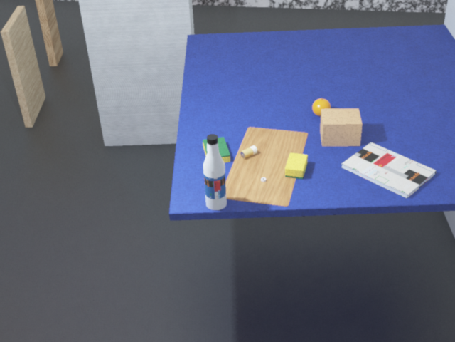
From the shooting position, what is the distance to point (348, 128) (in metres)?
2.08

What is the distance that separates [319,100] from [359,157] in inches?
12.05

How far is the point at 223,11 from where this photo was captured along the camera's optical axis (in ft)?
16.17

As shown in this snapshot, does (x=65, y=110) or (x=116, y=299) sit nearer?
(x=116, y=299)

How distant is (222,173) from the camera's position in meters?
1.81

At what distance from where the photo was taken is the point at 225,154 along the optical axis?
2055 millimetres

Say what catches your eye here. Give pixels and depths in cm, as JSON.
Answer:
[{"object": "box", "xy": [340, 127], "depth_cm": 207.3}, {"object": "book", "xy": [389, 169], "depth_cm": 198.1}]

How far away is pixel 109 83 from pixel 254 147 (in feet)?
4.65

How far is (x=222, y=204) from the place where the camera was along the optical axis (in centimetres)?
187.2

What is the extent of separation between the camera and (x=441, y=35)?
9.028 feet

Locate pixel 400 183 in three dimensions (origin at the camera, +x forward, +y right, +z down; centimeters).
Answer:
(192.4, 50.9, 3.7)

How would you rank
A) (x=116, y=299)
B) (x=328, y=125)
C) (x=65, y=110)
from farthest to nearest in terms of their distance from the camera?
(x=65, y=110)
(x=116, y=299)
(x=328, y=125)

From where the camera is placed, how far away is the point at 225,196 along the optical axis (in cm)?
187.2

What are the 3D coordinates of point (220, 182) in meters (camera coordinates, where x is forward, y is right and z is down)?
(1.823, -0.019, 0.031)

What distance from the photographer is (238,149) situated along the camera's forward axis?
2126mm

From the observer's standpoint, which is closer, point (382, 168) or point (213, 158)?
point (213, 158)

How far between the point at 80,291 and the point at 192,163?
2.974 feet

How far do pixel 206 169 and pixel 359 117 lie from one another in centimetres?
58.7
